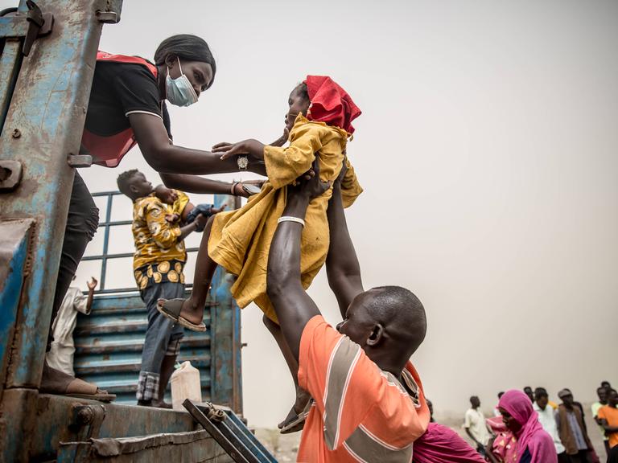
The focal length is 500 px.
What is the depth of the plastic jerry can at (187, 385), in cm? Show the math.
Endpoints: (180, 363), (184, 411)
Real size ≈ 36.0 cm
Apparent size = √((184 − 180)² + (411 − 363)²) = 48 px
Depth = focal length × real size / apparent size = 500 × 36.0 / 48 = 375.0 cm
